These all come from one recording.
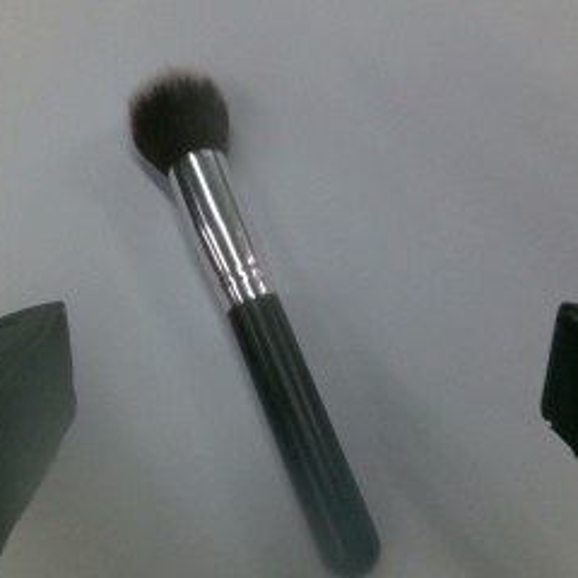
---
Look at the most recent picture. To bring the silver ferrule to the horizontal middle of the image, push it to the right.
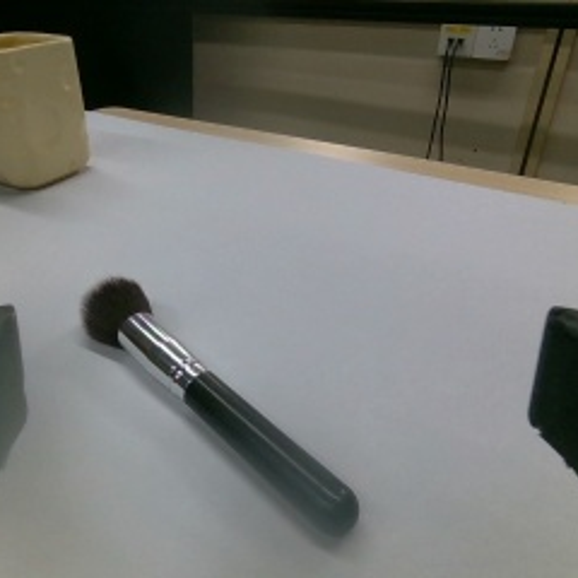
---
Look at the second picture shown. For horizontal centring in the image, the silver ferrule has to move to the right.
